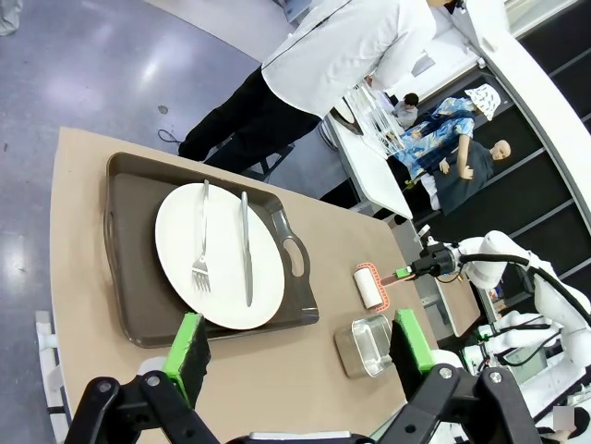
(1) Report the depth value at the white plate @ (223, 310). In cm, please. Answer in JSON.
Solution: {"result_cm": 47.6}
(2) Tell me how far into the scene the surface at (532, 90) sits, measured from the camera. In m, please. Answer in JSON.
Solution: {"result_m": 3.307}
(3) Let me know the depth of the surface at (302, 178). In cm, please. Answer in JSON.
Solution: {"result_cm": 263.3}
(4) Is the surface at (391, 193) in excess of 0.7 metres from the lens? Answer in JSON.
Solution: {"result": true}
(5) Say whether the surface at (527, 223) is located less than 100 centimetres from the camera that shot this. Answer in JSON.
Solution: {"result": false}
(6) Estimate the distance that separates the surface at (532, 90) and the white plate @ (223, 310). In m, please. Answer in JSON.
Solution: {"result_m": 4.659}
